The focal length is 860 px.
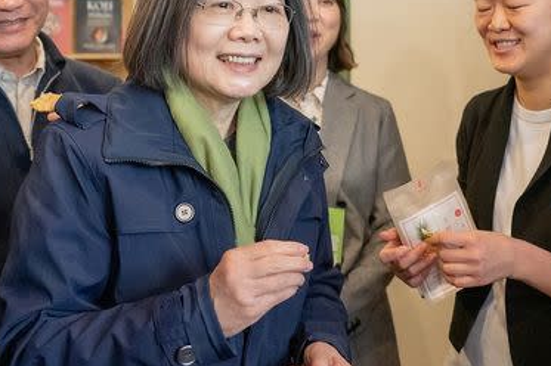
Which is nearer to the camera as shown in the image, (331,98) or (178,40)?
(178,40)

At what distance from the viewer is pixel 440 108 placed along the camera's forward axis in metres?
3.16

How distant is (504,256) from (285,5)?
67cm

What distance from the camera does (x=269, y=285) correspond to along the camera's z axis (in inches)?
49.1

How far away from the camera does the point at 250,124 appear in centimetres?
153

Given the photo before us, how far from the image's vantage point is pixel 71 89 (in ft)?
6.90

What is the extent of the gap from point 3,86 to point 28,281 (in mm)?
850

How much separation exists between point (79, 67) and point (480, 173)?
1042mm

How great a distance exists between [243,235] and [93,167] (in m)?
0.26

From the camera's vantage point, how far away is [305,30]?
63.0 inches

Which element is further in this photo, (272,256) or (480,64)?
(480,64)

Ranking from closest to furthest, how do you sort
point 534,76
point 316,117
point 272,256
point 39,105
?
point 272,256
point 39,105
point 534,76
point 316,117

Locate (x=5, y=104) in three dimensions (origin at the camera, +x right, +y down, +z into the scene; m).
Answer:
(-0.62, -0.18, 1.97)

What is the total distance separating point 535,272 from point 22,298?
3.27 ft

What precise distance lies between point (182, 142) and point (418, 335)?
84.3 inches

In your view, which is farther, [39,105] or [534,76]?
[534,76]

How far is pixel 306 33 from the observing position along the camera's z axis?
5.28 ft

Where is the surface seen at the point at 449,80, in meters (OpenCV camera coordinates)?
(0.64, -0.37, 3.11)

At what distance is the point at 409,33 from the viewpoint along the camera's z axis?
3.27 m

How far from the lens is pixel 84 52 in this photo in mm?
4761

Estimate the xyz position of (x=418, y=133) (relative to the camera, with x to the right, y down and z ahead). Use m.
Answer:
(0.55, -0.19, 3.28)

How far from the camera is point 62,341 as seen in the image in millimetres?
1276

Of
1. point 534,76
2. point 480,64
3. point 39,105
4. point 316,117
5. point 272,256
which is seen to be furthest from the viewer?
point 480,64
